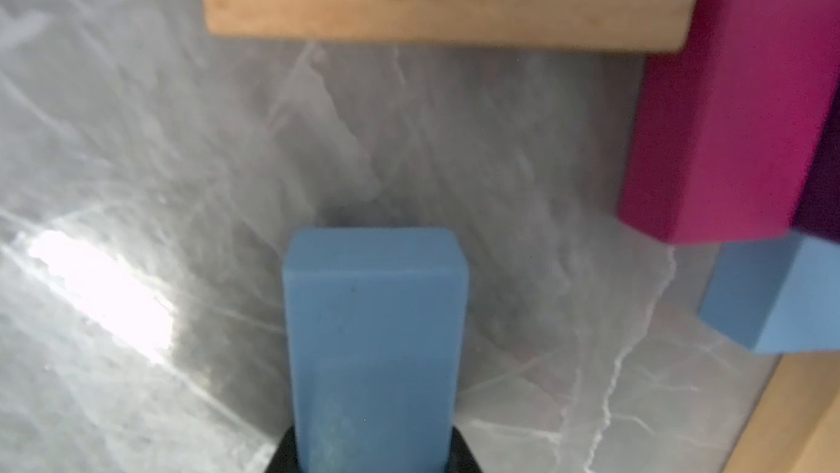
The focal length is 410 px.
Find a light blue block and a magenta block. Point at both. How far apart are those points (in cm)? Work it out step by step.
Light blue block: pixel (375, 286), depth ≈ 6.4 cm
Magenta block: pixel (734, 102), depth ≈ 7.2 cm
Difference across the image ≈ 7.0 cm
Depth difference = 7.2 − 6.4 = 0.8 cm
Distance = √(difference across the image² + depth difference²) = √(7.0² + 0.8²) = 7.0 cm
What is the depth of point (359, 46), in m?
0.070
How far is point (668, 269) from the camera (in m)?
0.100
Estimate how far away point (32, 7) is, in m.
0.061
